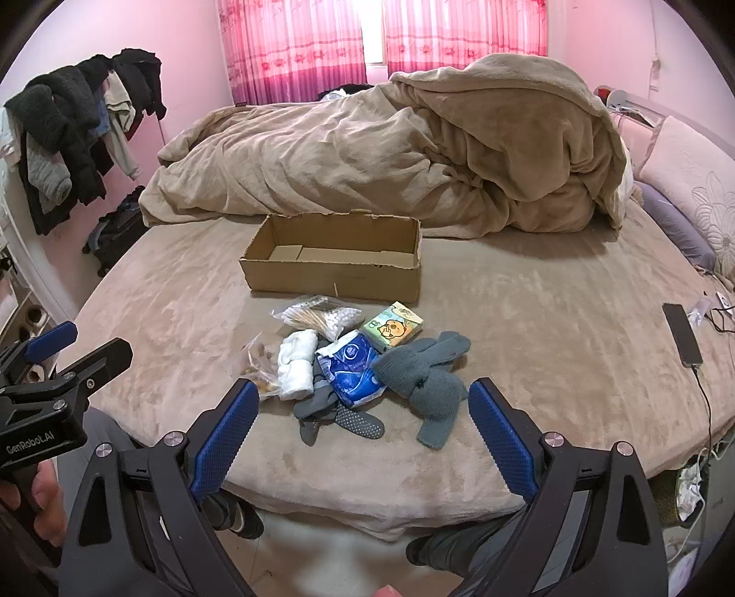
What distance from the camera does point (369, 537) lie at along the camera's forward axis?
52.3 cm

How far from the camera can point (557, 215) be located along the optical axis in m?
0.49

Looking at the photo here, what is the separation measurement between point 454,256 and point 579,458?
441 millimetres

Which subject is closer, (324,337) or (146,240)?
(324,337)

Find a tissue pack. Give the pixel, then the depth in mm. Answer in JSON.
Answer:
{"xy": [392, 327], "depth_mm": 331}

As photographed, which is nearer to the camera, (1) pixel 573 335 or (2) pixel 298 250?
(1) pixel 573 335

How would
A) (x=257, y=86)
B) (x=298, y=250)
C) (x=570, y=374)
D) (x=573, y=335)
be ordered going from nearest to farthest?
1. (x=570, y=374)
2. (x=573, y=335)
3. (x=298, y=250)
4. (x=257, y=86)

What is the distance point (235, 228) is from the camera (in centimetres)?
57.9

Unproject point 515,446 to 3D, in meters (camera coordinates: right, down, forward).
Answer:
(0.048, 0.046, 0.072)

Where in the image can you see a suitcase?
[117, 234]

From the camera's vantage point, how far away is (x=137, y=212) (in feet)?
3.74

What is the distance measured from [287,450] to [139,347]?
31.2 cm

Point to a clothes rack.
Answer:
(78,124)

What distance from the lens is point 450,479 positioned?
0.789 feet

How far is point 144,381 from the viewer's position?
316 millimetres

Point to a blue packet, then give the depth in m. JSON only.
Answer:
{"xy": [352, 368], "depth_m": 0.292}

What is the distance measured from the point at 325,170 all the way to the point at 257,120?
39.4 centimetres

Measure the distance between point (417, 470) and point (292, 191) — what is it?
20.45 inches

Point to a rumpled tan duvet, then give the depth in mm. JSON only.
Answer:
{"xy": [414, 152], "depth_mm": 451}

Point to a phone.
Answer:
(682, 333)

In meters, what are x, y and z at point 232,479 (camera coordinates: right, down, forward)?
(-0.151, 0.204, 0.252)

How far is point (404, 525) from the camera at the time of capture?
24.9 cm

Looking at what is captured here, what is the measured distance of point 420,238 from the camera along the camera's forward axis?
385mm
